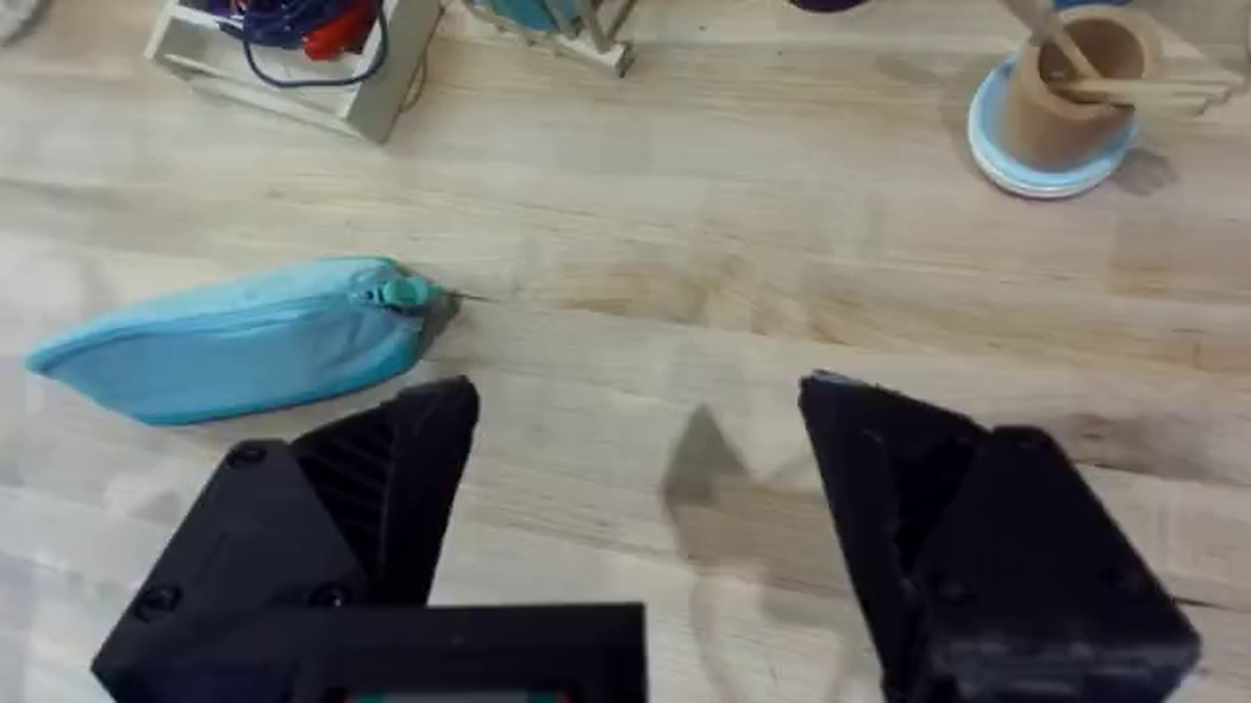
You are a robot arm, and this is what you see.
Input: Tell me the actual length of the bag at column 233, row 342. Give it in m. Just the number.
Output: 0.24
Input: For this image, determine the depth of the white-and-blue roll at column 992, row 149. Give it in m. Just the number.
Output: 0.38
